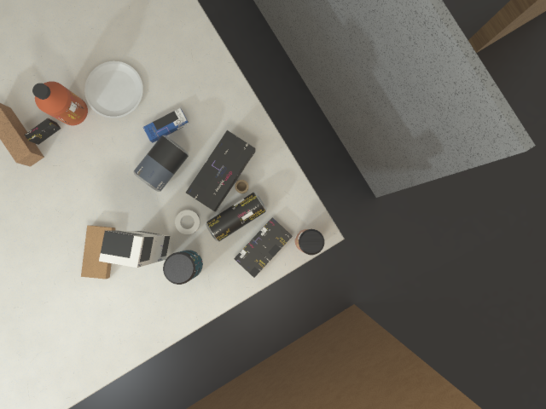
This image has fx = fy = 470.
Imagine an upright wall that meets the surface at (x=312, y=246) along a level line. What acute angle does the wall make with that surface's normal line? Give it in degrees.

0 degrees.

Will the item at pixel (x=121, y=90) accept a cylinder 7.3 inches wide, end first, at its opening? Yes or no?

No.

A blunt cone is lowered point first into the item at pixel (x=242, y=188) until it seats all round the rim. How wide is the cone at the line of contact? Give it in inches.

0.9 inches.

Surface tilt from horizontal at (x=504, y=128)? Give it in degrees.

90 degrees.

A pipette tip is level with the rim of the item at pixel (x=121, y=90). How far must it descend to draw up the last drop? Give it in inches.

0.3 inches.

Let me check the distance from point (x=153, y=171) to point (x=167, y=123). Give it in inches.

5.0 inches.

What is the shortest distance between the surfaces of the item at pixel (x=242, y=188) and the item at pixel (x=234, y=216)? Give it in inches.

0.4 inches.

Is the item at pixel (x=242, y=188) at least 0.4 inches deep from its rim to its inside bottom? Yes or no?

Yes.

